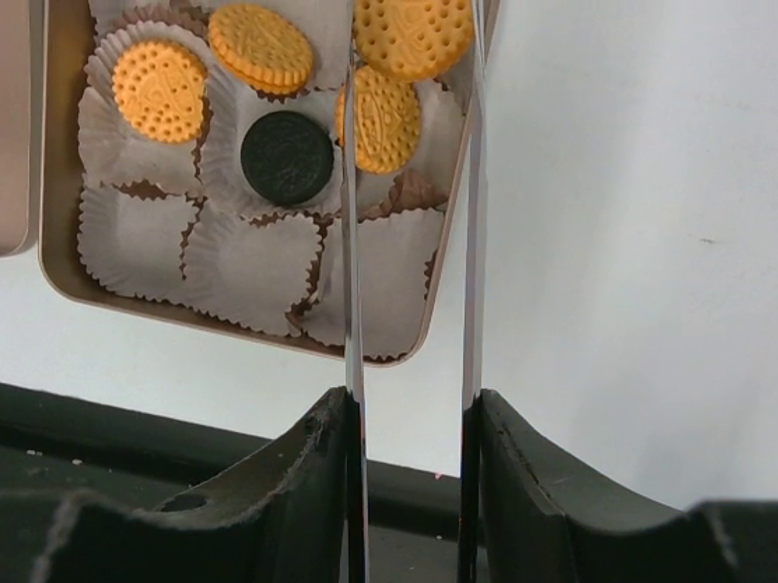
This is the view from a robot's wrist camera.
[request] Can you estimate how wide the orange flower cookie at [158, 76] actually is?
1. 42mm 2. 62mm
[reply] 1.
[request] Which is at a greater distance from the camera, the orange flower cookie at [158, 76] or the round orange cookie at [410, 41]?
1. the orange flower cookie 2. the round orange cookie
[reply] 1.
